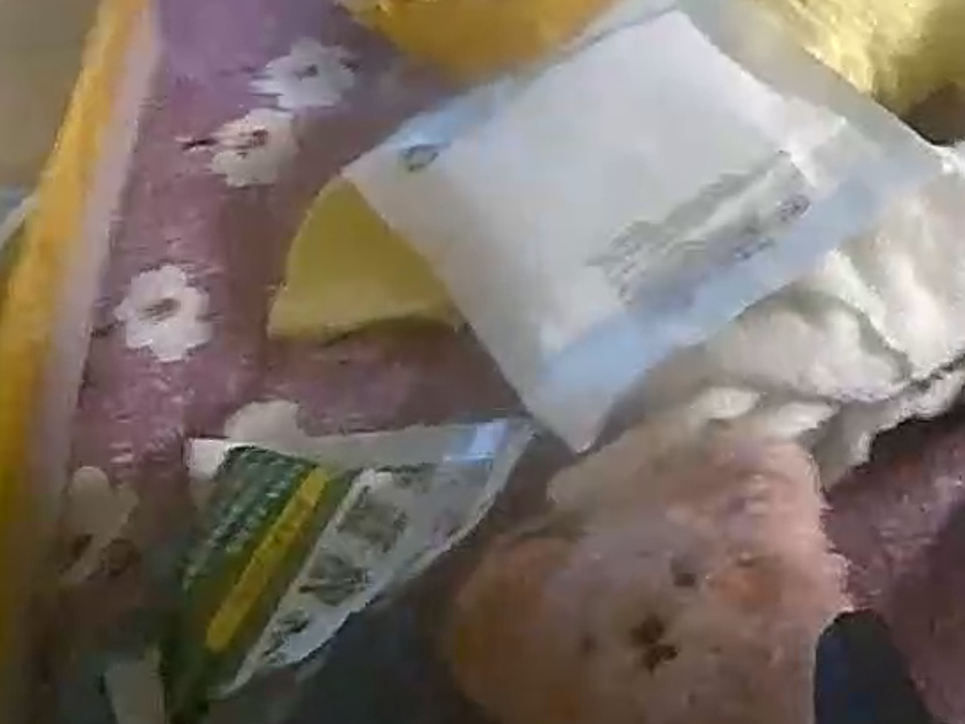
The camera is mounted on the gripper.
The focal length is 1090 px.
Does the pink plush bear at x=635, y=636 come after or before the image centre in a right-to-left scan? Answer: before
If this image loads line by line from the bottom up, which of the pink plush bear or the white packet at x=605, y=204 appears on screen first? Answer: the pink plush bear
If you stood opposite the camera facing the lens, which side is the pink plush bear on, left or right? Answer: left
